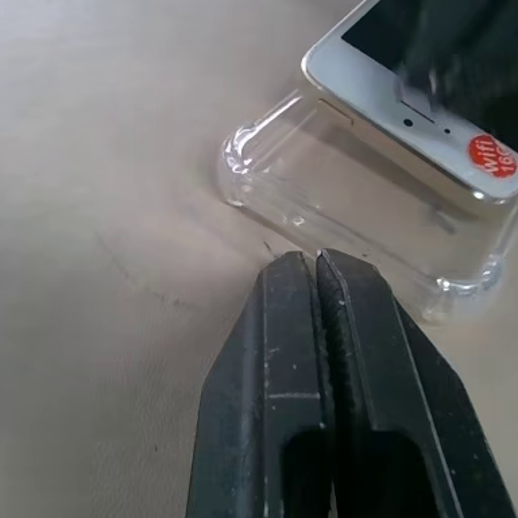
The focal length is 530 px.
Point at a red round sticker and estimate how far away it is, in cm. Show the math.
Pixel: (488, 154)
Edges: (471, 141), (513, 173)
Apparent size = sqrt((513 - 471)^2 + (173 - 141)^2) = 53 px
Actual size: about 1.1 cm
Depth = focal length * actual size / apparent size = 530 * 1.1 / 53 = 11.0 cm
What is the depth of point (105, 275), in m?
0.098
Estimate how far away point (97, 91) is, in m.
0.119
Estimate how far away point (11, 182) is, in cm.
10.5
